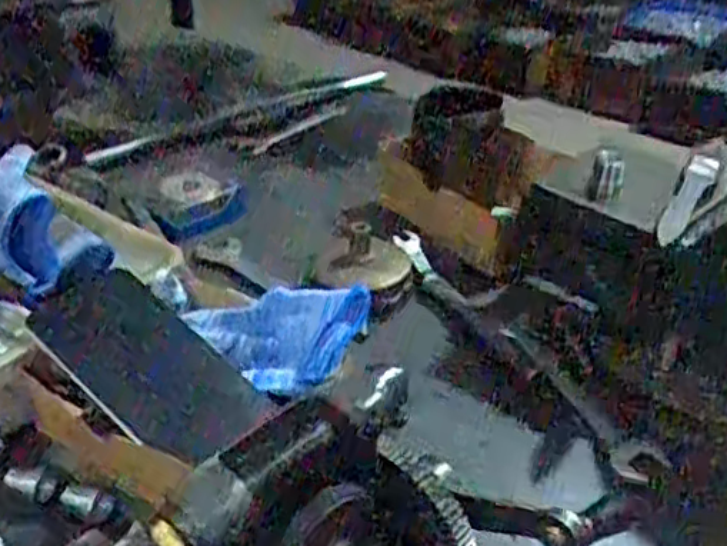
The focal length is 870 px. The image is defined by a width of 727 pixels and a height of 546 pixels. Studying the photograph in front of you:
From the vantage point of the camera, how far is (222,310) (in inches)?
21.99

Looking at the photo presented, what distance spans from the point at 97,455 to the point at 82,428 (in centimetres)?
1.8

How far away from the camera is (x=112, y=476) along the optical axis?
47.0 cm

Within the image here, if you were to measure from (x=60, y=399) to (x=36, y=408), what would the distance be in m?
0.019

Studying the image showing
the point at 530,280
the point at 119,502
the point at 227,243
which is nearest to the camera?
the point at 119,502

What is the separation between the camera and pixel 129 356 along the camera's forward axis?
0.522m

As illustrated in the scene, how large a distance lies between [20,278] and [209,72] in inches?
12.69

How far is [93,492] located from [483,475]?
0.230 metres

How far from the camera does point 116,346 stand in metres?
0.526

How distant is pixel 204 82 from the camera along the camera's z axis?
32.30 inches

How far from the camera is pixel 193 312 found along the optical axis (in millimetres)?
570

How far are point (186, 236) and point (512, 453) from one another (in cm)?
33.2

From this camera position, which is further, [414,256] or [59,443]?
[414,256]

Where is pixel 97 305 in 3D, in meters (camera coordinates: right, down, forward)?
(-0.164, 0.020, 0.533)

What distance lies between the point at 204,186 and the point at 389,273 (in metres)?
0.206

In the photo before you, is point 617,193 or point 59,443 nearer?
point 59,443

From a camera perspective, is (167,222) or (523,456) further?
(167,222)

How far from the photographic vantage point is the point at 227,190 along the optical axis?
0.773 m

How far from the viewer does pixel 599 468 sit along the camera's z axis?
509 millimetres

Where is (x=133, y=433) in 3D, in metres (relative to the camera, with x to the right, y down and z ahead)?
(-0.125, 0.088, 0.471)

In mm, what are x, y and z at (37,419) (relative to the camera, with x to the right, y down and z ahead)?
(-185, 83, 490)

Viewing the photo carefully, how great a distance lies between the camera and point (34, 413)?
1.610 feet

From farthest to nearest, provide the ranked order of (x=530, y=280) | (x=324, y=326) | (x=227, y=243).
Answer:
(x=227, y=243)
(x=530, y=280)
(x=324, y=326)
